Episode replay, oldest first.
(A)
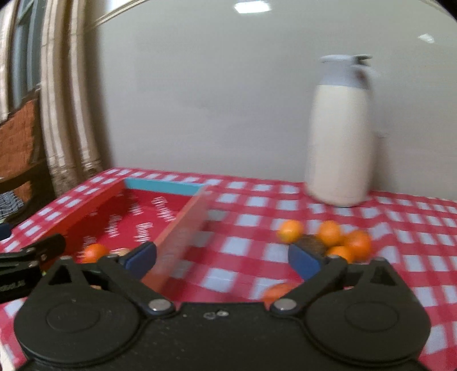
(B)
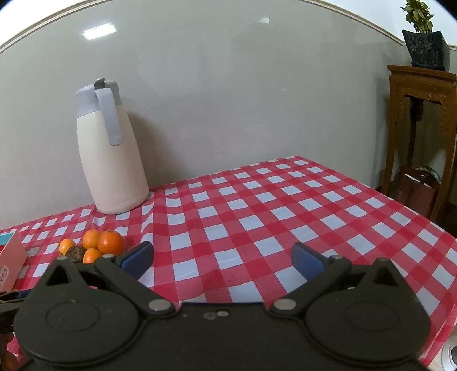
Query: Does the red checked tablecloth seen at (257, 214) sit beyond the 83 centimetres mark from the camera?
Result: no
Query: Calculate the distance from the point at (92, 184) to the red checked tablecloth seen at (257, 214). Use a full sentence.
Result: The distance separating the point at (92, 184) and the red checked tablecloth seen at (257, 214) is roughly 32.0 centimetres.
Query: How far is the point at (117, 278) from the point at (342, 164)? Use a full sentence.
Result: The 3D distance between the point at (117, 278) and the point at (342, 164) comes to 81.7 centimetres.
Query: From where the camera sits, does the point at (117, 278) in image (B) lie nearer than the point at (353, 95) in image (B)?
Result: yes
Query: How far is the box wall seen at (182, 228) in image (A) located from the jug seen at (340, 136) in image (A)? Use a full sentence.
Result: The actual distance between the box wall seen at (182, 228) in image (A) and the jug seen at (340, 136) in image (A) is close to 27.1 centimetres.
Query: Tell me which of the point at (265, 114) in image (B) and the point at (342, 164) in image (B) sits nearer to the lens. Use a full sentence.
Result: Comparing how far the point at (265, 114) in image (B) and the point at (342, 164) in image (B) are from the camera, the nearer is the point at (265, 114) in image (B).
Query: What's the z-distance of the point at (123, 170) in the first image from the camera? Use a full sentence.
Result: The camera sees the point at (123, 170) in the first image at a depth of 57.4 centimetres.
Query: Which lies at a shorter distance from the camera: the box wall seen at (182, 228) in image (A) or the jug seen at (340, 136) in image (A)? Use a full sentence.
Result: Between the box wall seen at (182, 228) in image (A) and the jug seen at (340, 136) in image (A), the one that comes first in depth is the box wall.
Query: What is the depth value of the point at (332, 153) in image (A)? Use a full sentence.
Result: The z-distance from the camera to the point at (332, 153) in image (A) is 31.1 centimetres.
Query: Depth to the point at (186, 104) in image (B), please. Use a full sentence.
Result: Relative to the camera, the point at (186, 104) in image (B) sits at a depth of 48.3 centimetres.
